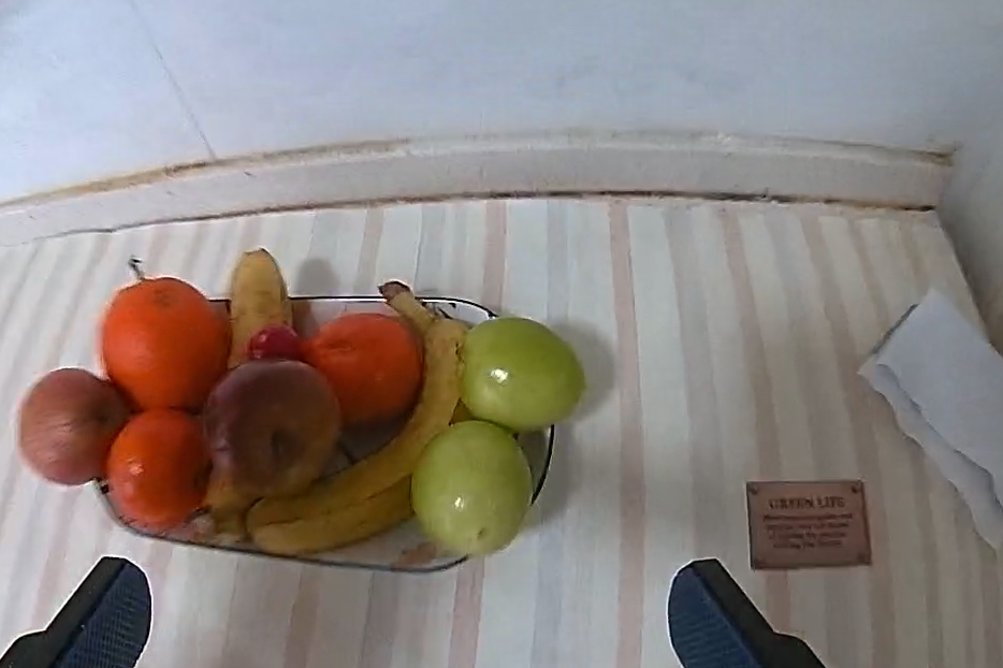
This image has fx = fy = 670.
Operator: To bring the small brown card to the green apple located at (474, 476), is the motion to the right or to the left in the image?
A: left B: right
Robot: A
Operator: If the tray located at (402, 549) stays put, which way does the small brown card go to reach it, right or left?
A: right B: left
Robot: B
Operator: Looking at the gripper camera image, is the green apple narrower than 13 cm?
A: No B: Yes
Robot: B
